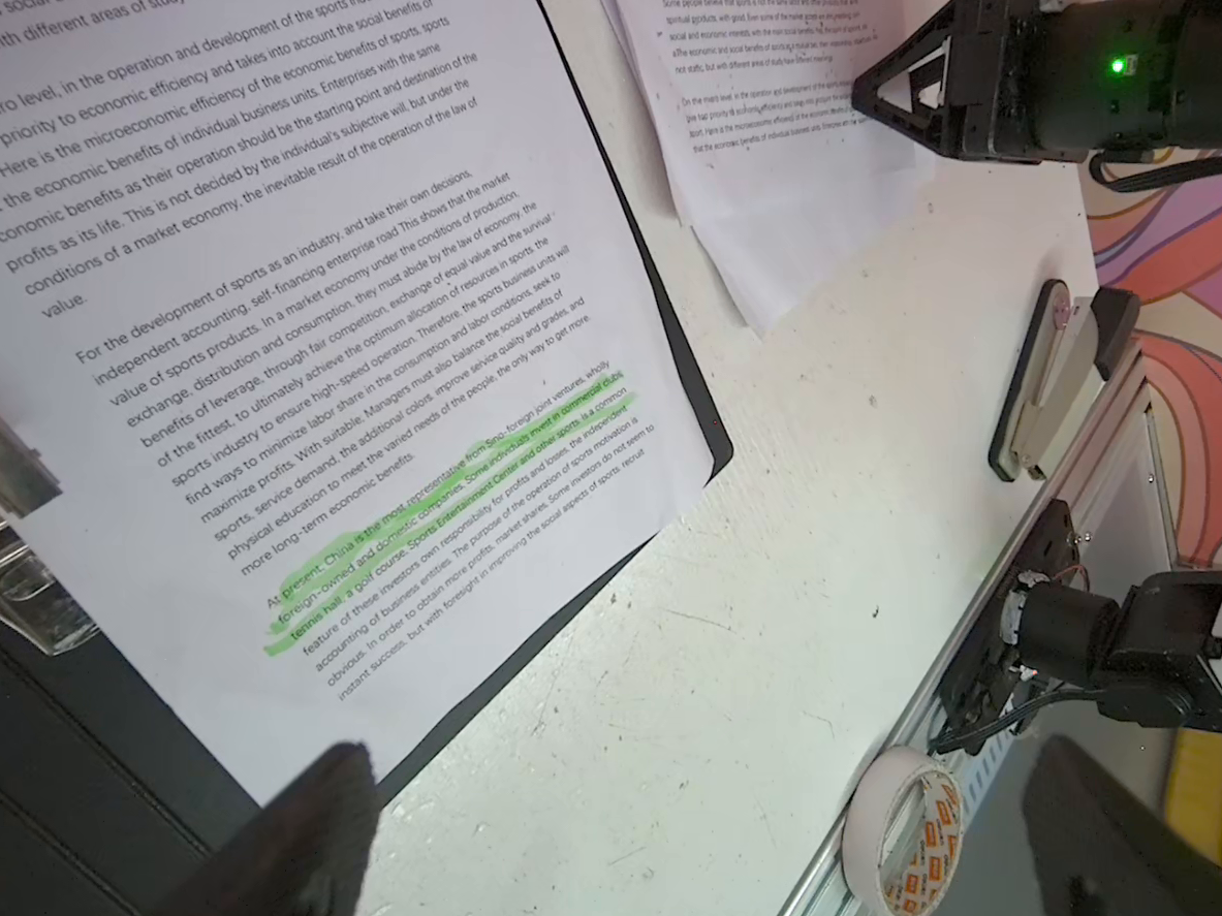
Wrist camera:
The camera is 24.7 cm above the table.
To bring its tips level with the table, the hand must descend 17.7 cm.
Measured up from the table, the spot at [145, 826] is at 0.0 cm.
